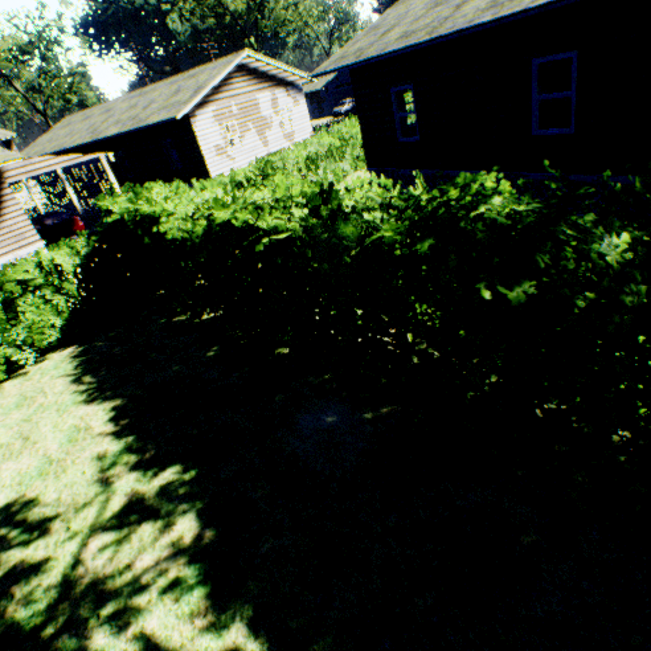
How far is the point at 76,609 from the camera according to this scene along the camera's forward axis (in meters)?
4.66

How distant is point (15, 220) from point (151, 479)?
18.0m

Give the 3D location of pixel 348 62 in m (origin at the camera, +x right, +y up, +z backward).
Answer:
(0.73, 7.87, -12.81)

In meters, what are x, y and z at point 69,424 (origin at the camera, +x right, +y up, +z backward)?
(-4.73, -1.83, -7.92)

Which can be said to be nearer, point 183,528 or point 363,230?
point 363,230

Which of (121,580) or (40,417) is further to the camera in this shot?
(40,417)

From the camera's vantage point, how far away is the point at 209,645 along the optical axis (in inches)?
157

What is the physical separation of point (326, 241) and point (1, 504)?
632cm

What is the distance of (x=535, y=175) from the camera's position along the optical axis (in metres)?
10.5

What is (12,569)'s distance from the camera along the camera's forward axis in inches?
210

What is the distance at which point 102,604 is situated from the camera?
15.2ft

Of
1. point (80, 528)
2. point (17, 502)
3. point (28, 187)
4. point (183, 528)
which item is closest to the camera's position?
point (183, 528)

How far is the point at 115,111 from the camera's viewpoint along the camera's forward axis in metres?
28.6

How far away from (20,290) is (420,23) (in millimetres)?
12144

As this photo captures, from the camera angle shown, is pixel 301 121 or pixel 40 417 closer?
pixel 40 417

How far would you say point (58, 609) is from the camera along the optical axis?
15.4ft

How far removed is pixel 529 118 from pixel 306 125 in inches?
884

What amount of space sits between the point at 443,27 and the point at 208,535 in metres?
11.5

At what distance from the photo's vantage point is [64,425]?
793cm

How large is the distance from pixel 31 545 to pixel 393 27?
15.2m

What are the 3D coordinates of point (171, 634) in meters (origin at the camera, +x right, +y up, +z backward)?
(-1.51, -3.05, -4.16)

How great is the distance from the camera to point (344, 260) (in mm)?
4770

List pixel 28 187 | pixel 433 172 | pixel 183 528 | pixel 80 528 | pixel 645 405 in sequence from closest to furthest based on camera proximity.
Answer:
pixel 645 405, pixel 183 528, pixel 80 528, pixel 433 172, pixel 28 187
